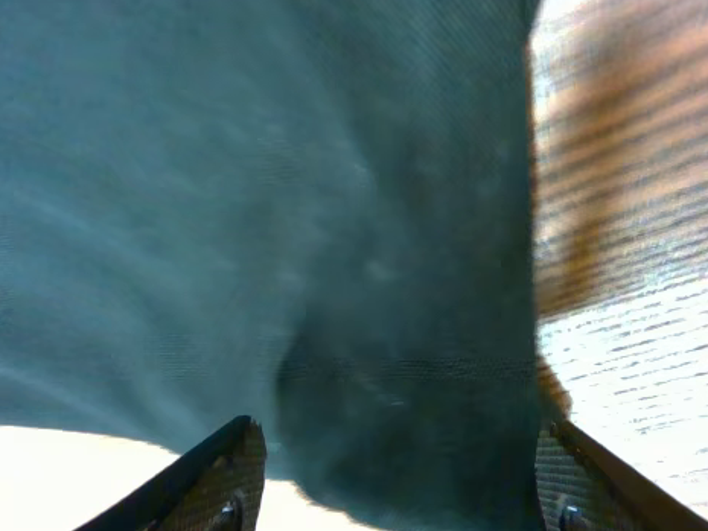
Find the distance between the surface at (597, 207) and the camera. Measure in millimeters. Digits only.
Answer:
96
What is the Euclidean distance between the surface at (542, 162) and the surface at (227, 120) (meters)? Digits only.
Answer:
0.07
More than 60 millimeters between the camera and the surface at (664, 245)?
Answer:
yes
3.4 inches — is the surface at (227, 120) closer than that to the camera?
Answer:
no
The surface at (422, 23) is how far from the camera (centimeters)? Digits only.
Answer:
10
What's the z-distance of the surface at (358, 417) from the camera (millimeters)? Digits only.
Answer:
143
